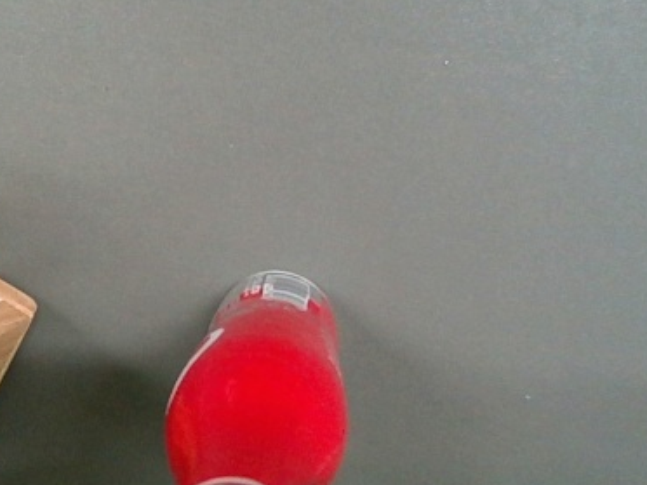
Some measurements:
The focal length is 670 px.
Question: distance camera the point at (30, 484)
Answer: Roughly 30.0 cm

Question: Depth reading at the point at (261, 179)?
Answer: Roughly 28.5 cm

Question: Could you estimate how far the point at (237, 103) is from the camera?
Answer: Roughly 28.0 cm

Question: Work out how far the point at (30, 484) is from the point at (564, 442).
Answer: Roughly 24.8 cm

